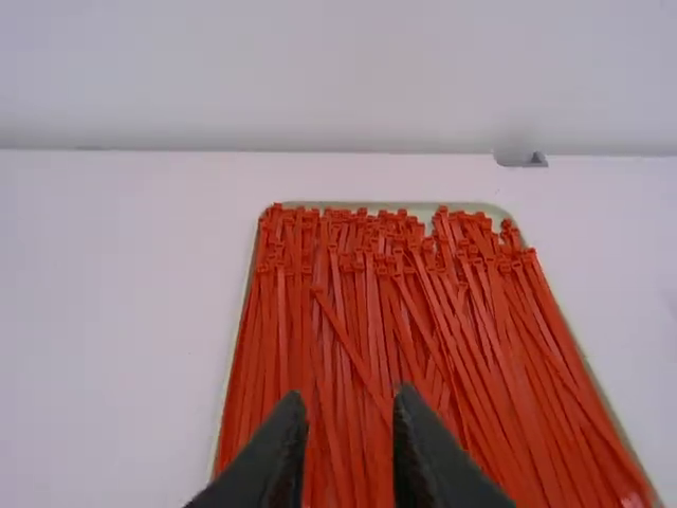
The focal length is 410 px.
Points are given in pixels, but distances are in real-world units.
Pixel 244,291 and pixel 455,196 are 264 millimetres apart.
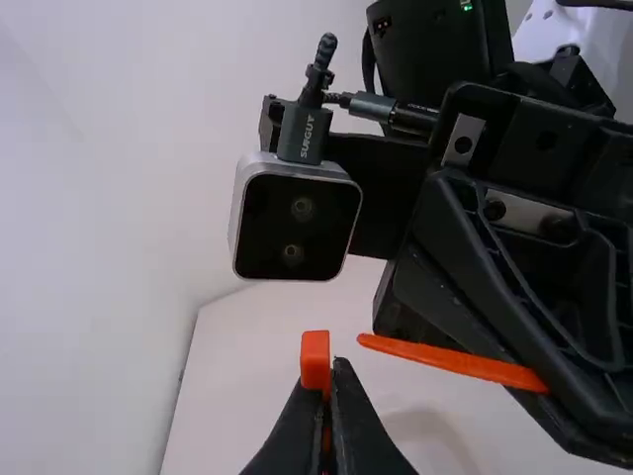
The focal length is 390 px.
The grey plug at 296,135 and pixel 586,346 are 101 millimetres apart.
